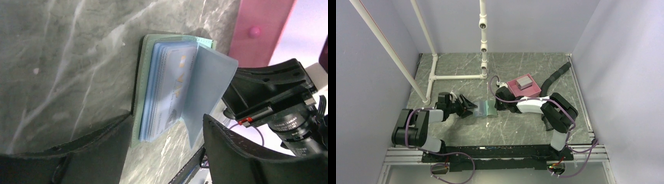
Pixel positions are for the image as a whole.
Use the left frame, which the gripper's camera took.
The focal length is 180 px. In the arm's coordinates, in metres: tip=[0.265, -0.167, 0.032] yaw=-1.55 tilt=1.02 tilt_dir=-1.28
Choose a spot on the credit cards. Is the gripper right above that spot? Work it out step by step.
Credit cards: pixel (173, 89)
Where the gripper would land: (152, 110)
Gap right in the picture ≈ 0.025 m
Gap up in the picture ≈ 0.010 m
Picture right, in the arm's axes = (cos(yaw), sin(yaw)) = (cos(-1.55), sin(-1.55)) = (0.021, -1.000)
Picture up, in the arm's axes = (-sin(yaw), cos(yaw)) = (1.000, 0.021)
Move = gap right × picture right + gap up × picture up = 0.025 × (0.021, -1.000) + 0.010 × (1.000, 0.021) = (0.011, -0.025) m
Target = tip + move = (0.265, -0.167) + (0.011, -0.025) = (0.276, -0.192) m
Distance to move = √(0.011² + (-0.025)²) = 0.027 m
Lined up (within 0.02 m)? 0.027 ≥ 0.02, so no
